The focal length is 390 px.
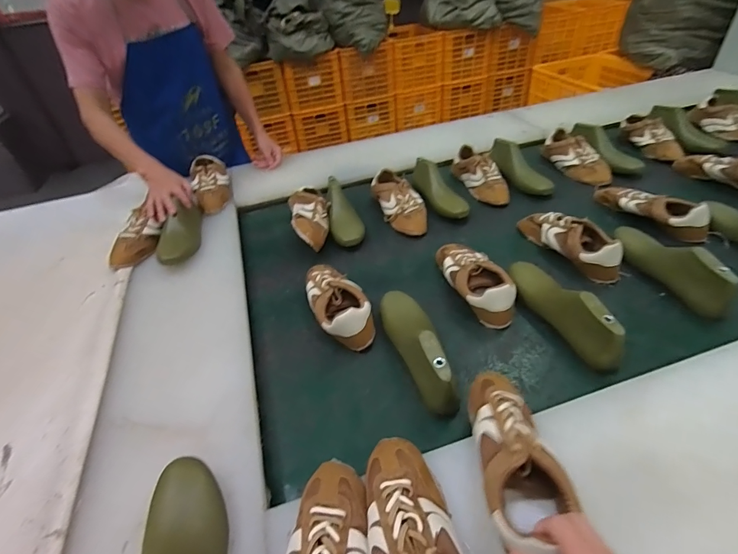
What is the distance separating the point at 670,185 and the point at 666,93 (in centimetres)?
68.8

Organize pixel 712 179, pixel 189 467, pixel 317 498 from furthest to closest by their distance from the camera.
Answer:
pixel 712 179, pixel 189 467, pixel 317 498

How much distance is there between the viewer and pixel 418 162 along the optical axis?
1126 mm

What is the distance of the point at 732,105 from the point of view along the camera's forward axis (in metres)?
1.263

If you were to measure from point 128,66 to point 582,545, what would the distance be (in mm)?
1336

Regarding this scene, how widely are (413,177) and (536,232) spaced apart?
1.305 ft

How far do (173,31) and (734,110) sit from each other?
1.705 meters

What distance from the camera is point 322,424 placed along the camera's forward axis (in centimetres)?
62.4

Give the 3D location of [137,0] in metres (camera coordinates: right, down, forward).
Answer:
(-0.596, -0.710, 1.003)

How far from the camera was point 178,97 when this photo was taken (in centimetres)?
110.8

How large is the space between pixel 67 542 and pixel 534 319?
75.0 cm

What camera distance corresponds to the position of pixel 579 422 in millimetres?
534

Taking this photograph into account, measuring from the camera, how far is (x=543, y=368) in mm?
653

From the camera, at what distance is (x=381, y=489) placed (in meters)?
0.436

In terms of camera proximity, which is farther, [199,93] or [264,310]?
[199,93]

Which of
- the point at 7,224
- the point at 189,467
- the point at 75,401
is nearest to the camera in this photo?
the point at 189,467

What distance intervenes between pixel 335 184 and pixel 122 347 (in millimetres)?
619

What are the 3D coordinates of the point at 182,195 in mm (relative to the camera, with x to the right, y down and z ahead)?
(-457, -199, 953)

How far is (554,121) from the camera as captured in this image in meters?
1.394

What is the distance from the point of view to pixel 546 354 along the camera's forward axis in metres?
0.673

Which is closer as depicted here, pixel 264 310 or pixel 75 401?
pixel 75 401

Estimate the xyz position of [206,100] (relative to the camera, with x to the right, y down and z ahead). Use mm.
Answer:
(-490, -532, 1174)

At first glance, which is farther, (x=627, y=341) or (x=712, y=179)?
(x=712, y=179)
